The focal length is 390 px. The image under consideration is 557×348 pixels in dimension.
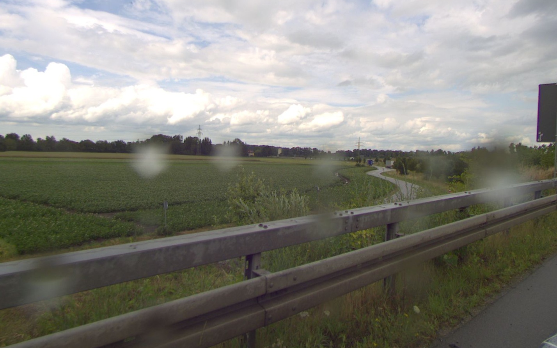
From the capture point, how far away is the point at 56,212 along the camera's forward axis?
109 ft

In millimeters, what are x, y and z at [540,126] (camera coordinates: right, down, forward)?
(11469, -2044, 18075)

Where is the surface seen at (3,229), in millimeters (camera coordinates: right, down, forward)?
(-18348, 3584, 24545)

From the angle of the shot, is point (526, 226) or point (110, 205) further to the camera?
point (110, 205)

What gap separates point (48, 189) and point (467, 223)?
54.3 m

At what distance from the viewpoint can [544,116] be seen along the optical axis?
18081 millimetres

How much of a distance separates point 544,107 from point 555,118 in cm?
65

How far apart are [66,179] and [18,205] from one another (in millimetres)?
31711

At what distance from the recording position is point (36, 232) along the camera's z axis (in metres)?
23.8

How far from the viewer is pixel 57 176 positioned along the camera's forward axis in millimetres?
73106

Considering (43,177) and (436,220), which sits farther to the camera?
(43,177)

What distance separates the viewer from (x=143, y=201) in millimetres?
41653

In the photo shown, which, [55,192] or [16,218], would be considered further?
[55,192]

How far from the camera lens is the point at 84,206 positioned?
37019mm

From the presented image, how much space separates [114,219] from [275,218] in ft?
47.0

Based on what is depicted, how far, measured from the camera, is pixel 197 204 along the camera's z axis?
135 feet

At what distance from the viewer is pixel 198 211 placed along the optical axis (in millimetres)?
36684

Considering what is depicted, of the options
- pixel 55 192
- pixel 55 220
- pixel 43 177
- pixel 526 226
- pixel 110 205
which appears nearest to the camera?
pixel 526 226

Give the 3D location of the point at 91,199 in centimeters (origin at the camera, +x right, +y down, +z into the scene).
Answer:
(-2121, 278, 4230)

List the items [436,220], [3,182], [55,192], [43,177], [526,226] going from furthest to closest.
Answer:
1. [43,177]
2. [3,182]
3. [55,192]
4. [436,220]
5. [526,226]

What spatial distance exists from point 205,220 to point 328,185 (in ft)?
149

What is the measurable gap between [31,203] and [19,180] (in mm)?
30806

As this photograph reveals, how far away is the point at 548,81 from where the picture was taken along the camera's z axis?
17875 mm
